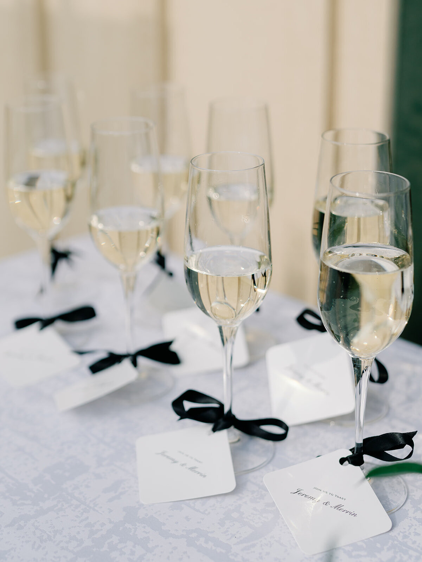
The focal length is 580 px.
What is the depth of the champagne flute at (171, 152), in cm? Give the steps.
Edges: (149, 86), (170, 218)
Real size ~ 25.3 cm
Apparent size = sqrt((170 - 149)**2 + (218 - 86)**2) = 134 px
Distance from the camera = focal length * real size / apparent size = 580 * 25.3 / 134 = 109.5 cm
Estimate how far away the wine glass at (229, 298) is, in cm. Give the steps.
Edges: (229, 151), (229, 422)
Real size ~ 30.6 cm
Apparent size = 422 - 151 = 271 px
Distance from the camera = focal length * real size / apparent size = 580 * 30.6 / 271 = 65.5 cm
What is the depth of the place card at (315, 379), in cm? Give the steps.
Edges: (316, 333), (316, 421)
Real size ~ 12.5 cm
Apparent size = 421 - 333 = 88 px
Distance from the camera = focal length * real size / apparent size = 580 * 12.5 / 88 = 82.4 cm
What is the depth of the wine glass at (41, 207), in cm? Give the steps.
Edges: (41, 100), (41, 292)
Real size ~ 33.0 cm
Apparent size = 292 - 100 = 192 px
Distance from the camera = focal length * real size / apparent size = 580 * 33.0 / 192 = 99.7 cm
